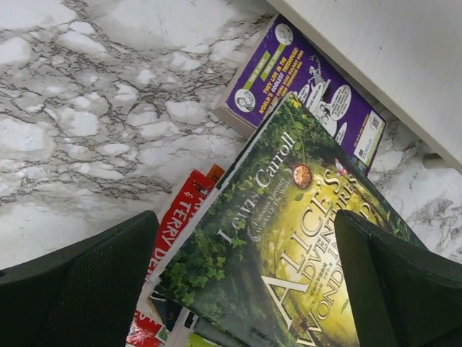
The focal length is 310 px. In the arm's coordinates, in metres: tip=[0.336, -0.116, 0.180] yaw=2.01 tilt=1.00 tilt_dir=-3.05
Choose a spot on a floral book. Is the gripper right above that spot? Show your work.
Floral book: pixel (252, 272)
Where the gripper would land: (223, 212)
Error right in the image ~ 0.017 m
Error up in the image ~ -0.034 m
Image right, in the arm's axes = (cos(yaw), sin(yaw)) = (cos(2.01), sin(2.01)) = (-0.425, 0.905)
Image up, in the arm's axes = (-sin(yaw), cos(yaw)) = (-0.905, -0.425)
Move = error right * image right + error up * image up = 0.017 * (-0.425, 0.905) + (-0.034) * (-0.905, -0.425) = (0.024, 0.030) m
Target = tip + move = (0.336, -0.116) + (0.024, 0.030) = (0.360, -0.086) m
Distance to move = sqrt(0.024**2 + 0.030**2) = 0.038 m
Lined up (within 0.02 m)? 0.038 >= 0.02, so no
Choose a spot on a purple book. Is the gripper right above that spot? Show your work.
Purple book: pixel (286, 68)
Where the gripper would land: (223, 212)
Error right in the image ~ 0.116 m
Error up in the image ~ 0.141 m
Image right, in the arm's axes = (cos(yaw), sin(yaw)) = (cos(2.01), sin(2.01)) = (-0.425, 0.905)
Image up, in the arm's axes = (-sin(yaw), cos(yaw)) = (-0.905, -0.425)
Move = error right * image right + error up * image up = 0.116 * (-0.425, 0.905) + 0.141 * (-0.905, -0.425) = (-0.177, 0.045) m
Target = tip + move = (0.336, -0.116) + (-0.177, 0.045) = (0.159, -0.071) m
Distance to move = sqrt((-0.177)**2 + 0.045**2) = 0.183 m
Lined up (within 0.02 m)? 0.183 >= 0.02, so no
